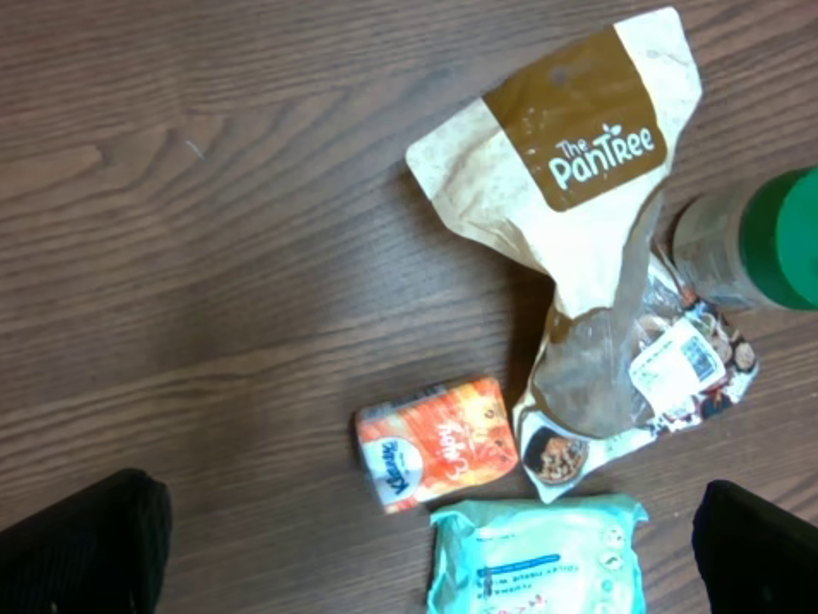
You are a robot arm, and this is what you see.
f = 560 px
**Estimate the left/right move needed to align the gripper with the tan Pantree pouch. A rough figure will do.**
right by 0.05 m

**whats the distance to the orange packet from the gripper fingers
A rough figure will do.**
0.19 m

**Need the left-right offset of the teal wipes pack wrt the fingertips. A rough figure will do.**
right by 0.06 m

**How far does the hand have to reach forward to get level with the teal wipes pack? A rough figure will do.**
0.13 m

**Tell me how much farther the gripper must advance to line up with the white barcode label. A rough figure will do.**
0.18 m

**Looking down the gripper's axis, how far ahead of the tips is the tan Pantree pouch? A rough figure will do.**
0.17 m

